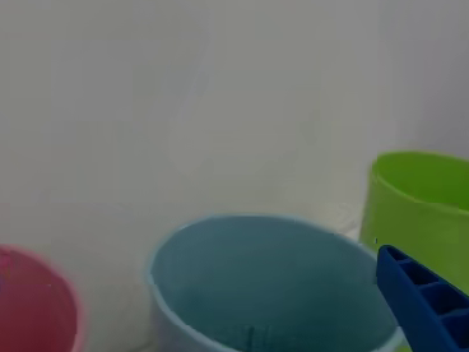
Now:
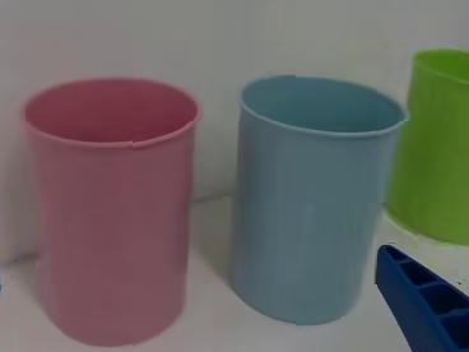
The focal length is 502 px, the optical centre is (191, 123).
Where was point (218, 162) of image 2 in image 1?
[120, 318]
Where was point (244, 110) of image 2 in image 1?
[157, 306]
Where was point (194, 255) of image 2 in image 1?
out of view
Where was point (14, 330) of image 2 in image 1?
out of view
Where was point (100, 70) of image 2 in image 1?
out of view
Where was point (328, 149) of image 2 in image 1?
out of view
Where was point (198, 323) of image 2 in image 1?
out of view
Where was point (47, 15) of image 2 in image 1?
out of view
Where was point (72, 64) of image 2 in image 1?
out of view
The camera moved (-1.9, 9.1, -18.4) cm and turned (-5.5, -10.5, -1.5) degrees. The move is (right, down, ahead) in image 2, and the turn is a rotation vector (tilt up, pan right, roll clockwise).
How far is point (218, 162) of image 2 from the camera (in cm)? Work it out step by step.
Same point in image 1: (120, 318)
Lens distortion: small
Corrected for the turn = (120, 318) rotated by (5.5, 10.5, 1.5) degrees = (209, 262)
Disparity in y = 262 - 162 = 100 px
Pixels from centre = 262 - 123 = 139 px
Depth = (focal length × move down - pixels from centre × move ahead) / disparity = (502 × 9.1 - 139 × (-18.4)) / 100 = (4568.2 - (-2557.6)) / 100 = 7125.8 / 100 = 71.3 cm
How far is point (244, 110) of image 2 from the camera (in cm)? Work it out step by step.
Same point in image 1: (157, 306)
Lens distortion: small
Corrected for the turn = (157, 306) rotated by (5.5, 10.5, 1.5) degrees = (245, 254)
Disparity in y = 254 - 110 = 144 px
Pixels from centre = 254 - 123 = 131 px
Depth = (focal length × move down - pixels from centre × move ahead) / disparity = (502 × 9.1 - 131 × (-18.4)) / 144 = (4568.2 - (-2410.4)) / 144 = 6978.6 / 144 = 48.5 cm
